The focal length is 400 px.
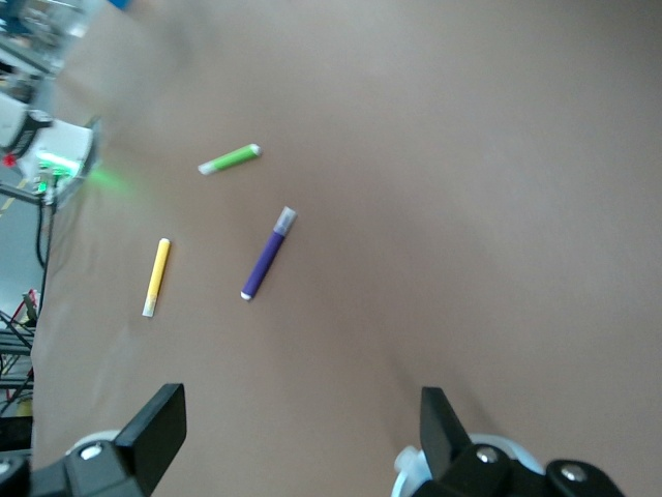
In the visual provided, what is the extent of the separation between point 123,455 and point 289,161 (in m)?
0.494

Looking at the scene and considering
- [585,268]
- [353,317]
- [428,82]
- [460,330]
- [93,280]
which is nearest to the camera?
[585,268]

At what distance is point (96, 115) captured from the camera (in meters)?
1.087

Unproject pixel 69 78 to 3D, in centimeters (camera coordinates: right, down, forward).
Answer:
(-89.6, -58.4, 134.6)

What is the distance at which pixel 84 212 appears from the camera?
0.944m

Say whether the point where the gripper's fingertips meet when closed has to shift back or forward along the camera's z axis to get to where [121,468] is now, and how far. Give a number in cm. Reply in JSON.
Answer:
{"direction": "back", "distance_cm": 6.2}

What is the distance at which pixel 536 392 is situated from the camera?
31.6 cm

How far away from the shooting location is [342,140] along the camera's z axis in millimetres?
521

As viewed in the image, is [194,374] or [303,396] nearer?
[303,396]

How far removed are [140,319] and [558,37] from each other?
698 millimetres

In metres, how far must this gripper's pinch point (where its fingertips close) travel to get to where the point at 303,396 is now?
0.296

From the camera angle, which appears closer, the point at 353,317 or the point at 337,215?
the point at 353,317

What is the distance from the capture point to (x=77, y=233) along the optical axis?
0.931 metres

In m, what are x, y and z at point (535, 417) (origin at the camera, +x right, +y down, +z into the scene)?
(0.158, 0.131, 0.311)

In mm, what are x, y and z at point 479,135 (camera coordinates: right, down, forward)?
(150, -118, 411)

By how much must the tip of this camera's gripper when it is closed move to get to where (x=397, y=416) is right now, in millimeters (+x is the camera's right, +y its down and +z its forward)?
(71, 97, 210)

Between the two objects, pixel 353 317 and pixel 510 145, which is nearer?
pixel 510 145

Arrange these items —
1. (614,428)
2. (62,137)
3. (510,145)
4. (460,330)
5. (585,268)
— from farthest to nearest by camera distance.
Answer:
(62,137)
(510,145)
(460,330)
(585,268)
(614,428)

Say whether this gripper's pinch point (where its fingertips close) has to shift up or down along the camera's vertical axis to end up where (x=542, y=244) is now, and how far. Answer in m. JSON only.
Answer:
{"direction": "up", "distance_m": 0.064}

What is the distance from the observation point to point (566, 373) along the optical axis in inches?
12.13

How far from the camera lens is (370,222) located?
1.501 feet

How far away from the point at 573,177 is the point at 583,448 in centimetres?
21.7

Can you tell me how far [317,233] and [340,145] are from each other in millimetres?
121

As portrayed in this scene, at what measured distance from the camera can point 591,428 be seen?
0.951 feet

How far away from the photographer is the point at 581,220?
33.3 centimetres

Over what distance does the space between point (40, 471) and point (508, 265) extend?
0.346 m

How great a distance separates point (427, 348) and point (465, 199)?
5.95 inches
